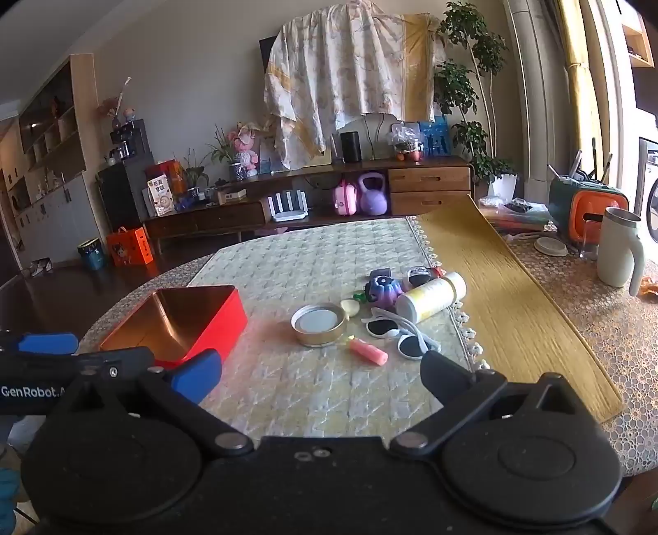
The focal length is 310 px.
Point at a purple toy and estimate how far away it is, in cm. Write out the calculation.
Pixel: (382, 290)
Opposite edges: (372, 304), (392, 278)
Apparent size = √((392 − 372)² + (304 − 278)²) = 33 px
Physical size ≈ 4.8 cm
Distance = focal length × physical size / apparent size = 310 × 4.8 / 33 = 45.1 cm
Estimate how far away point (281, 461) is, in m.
0.05
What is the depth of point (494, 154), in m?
1.57
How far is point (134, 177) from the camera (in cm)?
211.8
